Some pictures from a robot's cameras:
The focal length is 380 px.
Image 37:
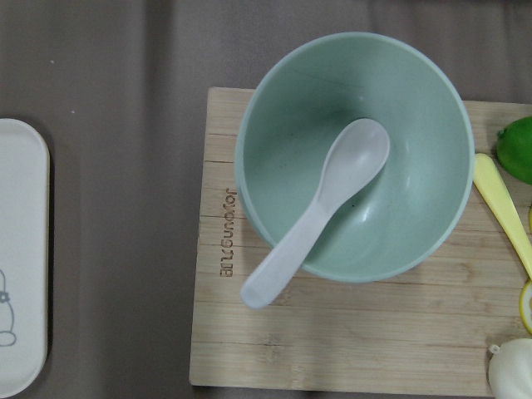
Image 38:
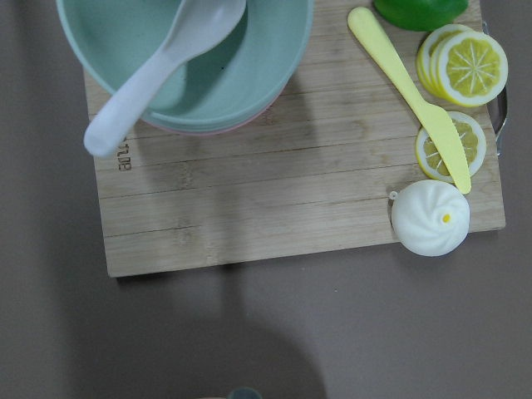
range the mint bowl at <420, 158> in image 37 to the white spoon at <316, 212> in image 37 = 9 cm
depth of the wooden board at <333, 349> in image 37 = 30 cm
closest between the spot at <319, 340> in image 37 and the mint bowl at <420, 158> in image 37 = The mint bowl at <420, 158> in image 37
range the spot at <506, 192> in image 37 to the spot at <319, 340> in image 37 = 19 cm
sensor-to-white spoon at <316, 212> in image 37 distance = 22 cm
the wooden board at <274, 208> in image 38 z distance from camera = 32 cm
